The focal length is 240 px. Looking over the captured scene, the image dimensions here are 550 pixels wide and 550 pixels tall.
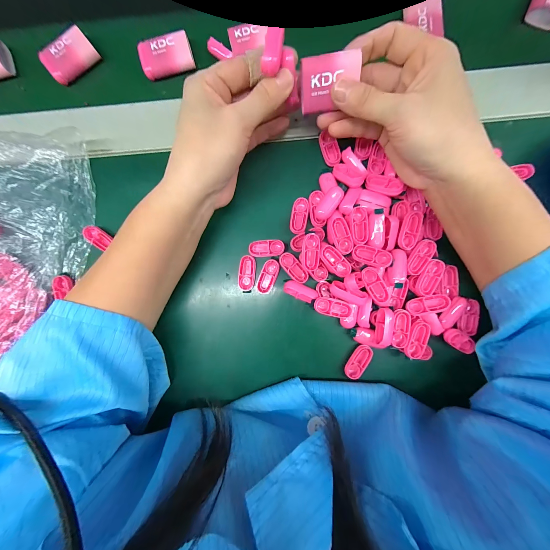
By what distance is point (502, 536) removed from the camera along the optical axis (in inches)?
4.51

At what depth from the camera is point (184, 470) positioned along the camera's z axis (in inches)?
6.26

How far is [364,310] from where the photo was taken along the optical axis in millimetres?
221

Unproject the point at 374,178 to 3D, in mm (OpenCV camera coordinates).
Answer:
(93, -90, 221)

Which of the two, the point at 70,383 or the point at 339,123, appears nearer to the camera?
the point at 70,383

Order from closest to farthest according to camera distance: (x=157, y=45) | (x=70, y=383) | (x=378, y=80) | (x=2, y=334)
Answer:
(x=70, y=383) < (x=378, y=80) < (x=2, y=334) < (x=157, y=45)

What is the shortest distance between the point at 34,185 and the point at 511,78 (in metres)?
0.458

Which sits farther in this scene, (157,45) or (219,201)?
(157,45)

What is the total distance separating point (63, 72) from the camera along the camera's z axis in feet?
0.771

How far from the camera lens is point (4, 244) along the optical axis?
0.685ft

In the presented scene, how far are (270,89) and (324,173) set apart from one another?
0.086 m

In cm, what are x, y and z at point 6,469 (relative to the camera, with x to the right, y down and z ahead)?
(-14.6, 10.6, 12.9)

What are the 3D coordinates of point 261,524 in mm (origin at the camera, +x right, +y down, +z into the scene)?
(-8, 147, 139)

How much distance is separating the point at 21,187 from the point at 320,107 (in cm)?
25.4

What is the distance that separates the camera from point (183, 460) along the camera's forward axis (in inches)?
6.44

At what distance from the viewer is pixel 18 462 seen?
131 mm

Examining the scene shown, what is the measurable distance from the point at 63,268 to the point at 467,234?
36.4 cm

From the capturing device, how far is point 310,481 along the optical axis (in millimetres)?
155

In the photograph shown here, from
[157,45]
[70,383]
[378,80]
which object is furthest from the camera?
[157,45]

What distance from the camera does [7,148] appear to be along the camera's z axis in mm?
192

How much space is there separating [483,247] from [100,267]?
290 millimetres

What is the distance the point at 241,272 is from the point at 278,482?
0.160 metres

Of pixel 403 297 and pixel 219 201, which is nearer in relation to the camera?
pixel 219 201
